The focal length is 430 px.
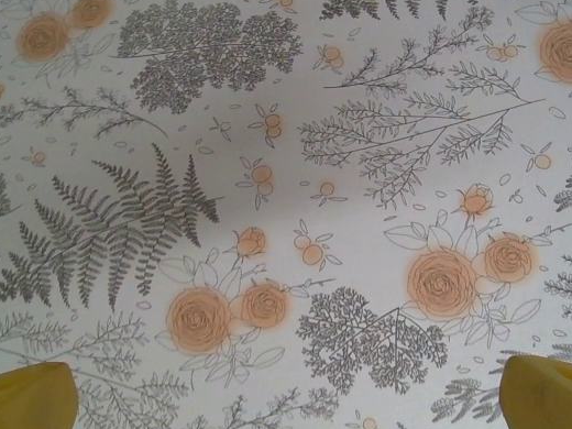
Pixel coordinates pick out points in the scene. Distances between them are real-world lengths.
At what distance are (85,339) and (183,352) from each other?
0.211 feet

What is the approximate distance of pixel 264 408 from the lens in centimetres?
24.7

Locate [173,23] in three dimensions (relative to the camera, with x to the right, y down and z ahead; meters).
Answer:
(-0.081, -0.137, 0.307)

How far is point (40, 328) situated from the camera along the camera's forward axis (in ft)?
0.880

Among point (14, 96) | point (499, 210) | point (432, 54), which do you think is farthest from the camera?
point (14, 96)

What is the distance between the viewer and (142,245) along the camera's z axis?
0.899ft

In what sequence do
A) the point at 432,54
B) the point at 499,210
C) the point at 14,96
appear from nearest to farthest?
1. the point at 499,210
2. the point at 432,54
3. the point at 14,96

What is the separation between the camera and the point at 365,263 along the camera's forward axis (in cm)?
26.0

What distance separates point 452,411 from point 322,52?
237mm

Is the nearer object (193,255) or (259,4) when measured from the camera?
(193,255)

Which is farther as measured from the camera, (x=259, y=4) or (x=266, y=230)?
(x=259, y=4)

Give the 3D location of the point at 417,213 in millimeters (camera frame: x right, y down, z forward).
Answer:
(80, 0, 263)

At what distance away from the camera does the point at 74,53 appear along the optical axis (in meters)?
0.309

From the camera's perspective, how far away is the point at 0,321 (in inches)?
10.68

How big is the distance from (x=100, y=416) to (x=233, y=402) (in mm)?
83

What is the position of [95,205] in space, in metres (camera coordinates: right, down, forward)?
(-0.127, -0.006, 0.282)

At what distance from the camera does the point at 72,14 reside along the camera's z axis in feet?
1.037

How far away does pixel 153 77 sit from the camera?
0.299 m

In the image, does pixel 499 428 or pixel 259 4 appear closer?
pixel 499 428

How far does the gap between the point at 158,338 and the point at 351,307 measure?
119 millimetres

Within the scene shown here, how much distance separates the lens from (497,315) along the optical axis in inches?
9.73

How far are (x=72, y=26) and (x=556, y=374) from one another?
14.03 inches

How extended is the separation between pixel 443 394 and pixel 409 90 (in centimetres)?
18.7
